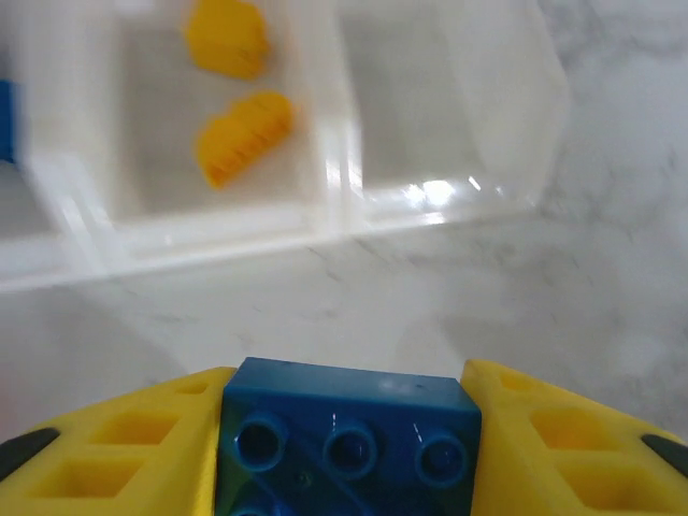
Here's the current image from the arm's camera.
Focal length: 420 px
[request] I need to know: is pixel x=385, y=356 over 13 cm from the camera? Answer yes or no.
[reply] yes
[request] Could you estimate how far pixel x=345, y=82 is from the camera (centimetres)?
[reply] 19.5 cm
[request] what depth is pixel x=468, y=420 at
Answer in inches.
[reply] 3.0 in
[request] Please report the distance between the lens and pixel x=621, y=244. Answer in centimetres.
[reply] 27.9 cm
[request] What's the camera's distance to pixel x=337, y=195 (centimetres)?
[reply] 21.2 cm
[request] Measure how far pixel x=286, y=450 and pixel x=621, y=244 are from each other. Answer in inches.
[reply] 11.3 in
